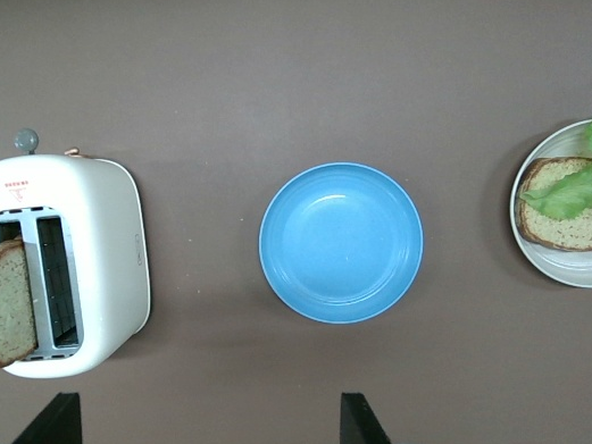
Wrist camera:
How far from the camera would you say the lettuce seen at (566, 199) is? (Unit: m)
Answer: around 0.506 meters
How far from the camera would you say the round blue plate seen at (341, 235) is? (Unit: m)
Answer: around 0.550 meters
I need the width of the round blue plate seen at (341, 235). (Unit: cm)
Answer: around 19.5 centimeters
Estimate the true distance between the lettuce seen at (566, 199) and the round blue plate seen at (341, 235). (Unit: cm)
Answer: around 26.0 centimeters
